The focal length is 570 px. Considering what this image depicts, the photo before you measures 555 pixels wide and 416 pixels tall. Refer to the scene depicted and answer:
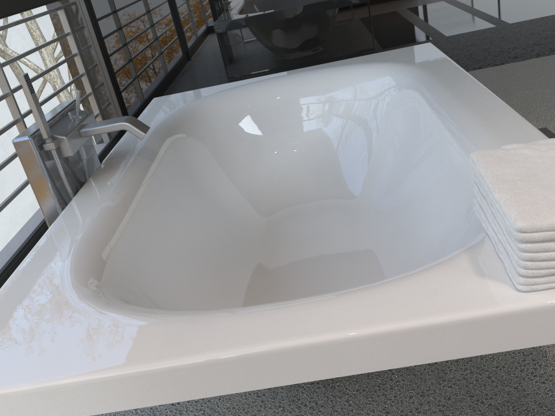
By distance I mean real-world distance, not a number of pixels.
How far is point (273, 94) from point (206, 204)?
0.65m

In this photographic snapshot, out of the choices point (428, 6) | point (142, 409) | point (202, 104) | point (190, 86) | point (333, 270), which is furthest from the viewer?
point (190, 86)

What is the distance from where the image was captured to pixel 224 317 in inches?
40.4

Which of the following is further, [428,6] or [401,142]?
[428,6]

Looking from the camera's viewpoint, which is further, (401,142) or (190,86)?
(190,86)

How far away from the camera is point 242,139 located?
2.54 meters

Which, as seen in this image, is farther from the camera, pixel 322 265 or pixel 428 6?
pixel 428 6

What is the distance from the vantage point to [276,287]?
1.95 meters

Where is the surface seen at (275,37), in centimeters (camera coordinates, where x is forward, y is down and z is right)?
(375, -112, -1)

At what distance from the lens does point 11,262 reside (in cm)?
241

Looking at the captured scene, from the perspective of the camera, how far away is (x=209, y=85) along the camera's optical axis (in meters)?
3.90

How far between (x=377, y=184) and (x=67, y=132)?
1.19m

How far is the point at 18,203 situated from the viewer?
138 inches

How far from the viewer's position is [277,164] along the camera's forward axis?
8.41 ft

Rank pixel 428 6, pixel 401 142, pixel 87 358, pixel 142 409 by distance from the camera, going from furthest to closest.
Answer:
1. pixel 428 6
2. pixel 401 142
3. pixel 142 409
4. pixel 87 358

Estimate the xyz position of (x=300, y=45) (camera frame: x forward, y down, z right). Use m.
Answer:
(3.77, -1.07, 0.15)

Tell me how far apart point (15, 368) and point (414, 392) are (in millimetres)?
922

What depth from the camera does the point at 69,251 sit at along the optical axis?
4.63 feet

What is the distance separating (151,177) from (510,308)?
131 centimetres

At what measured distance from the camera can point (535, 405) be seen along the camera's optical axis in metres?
1.33

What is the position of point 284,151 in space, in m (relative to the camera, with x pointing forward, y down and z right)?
(2.57, -0.25, 0.03)

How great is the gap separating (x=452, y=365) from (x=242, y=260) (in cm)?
86

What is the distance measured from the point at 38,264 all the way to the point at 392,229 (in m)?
1.16
